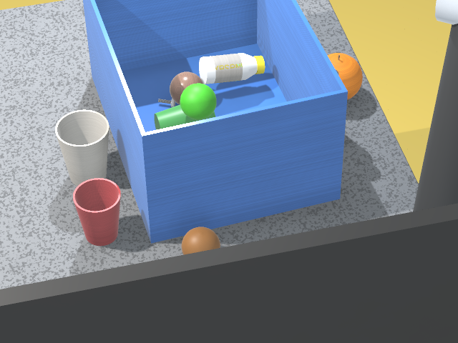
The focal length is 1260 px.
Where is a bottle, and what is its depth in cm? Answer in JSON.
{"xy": [230, 67], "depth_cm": 205.0}
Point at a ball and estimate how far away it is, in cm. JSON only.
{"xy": [200, 241], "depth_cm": 180.2}
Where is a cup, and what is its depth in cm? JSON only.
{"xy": [79, 136], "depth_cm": 195.8}
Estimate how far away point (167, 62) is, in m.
2.16
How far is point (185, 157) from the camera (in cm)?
177.0
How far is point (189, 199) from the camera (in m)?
1.83
